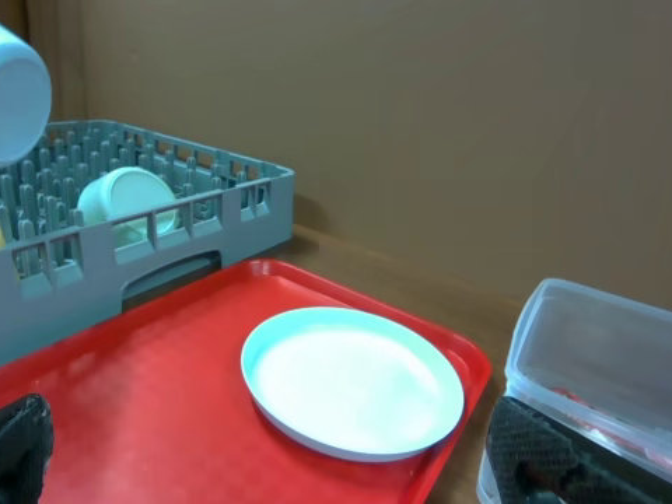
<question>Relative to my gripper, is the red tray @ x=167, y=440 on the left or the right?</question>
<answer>left</answer>
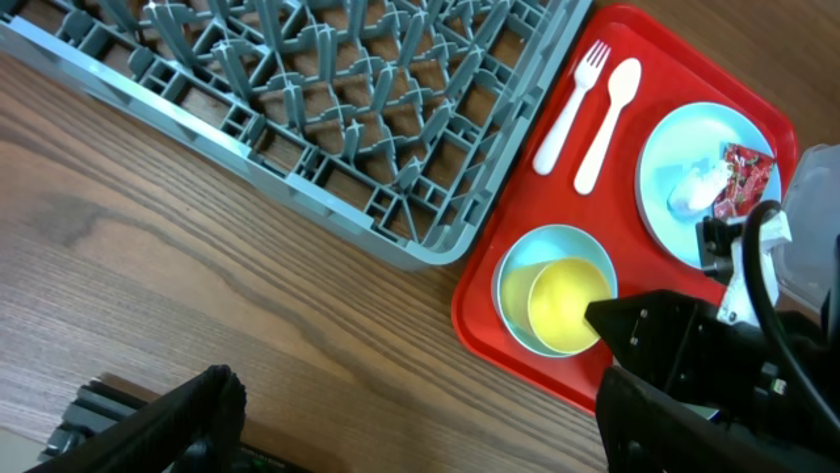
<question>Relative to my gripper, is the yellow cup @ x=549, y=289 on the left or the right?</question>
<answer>right</answer>
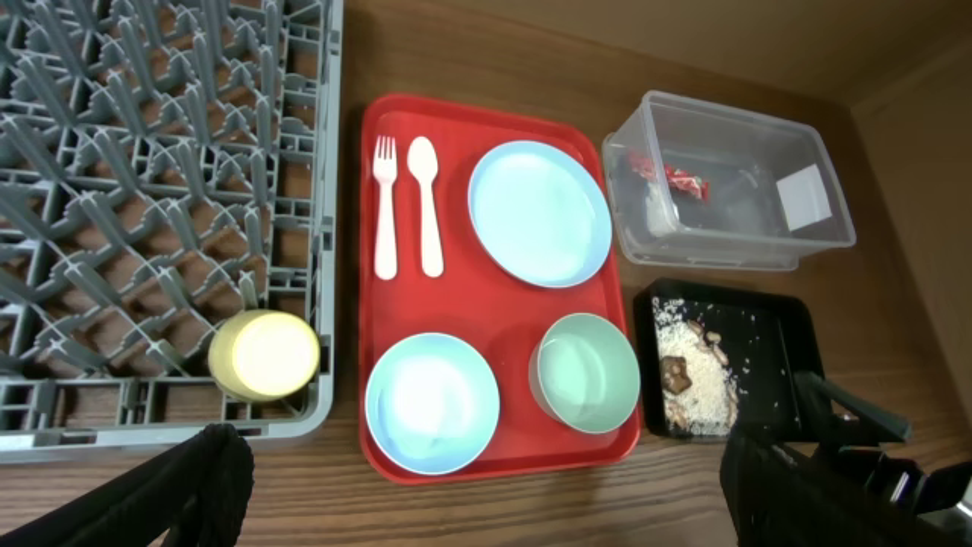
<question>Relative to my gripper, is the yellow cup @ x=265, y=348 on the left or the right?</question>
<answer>left</answer>
